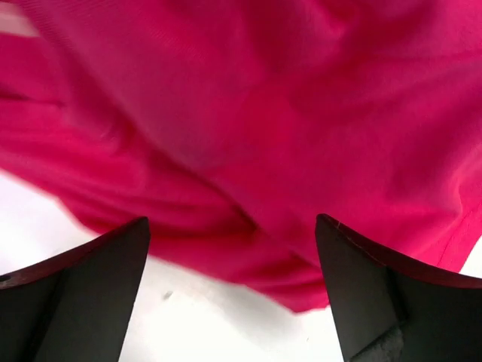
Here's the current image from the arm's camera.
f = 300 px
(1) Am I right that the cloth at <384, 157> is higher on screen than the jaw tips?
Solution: Yes
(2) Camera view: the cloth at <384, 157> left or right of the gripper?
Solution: Right
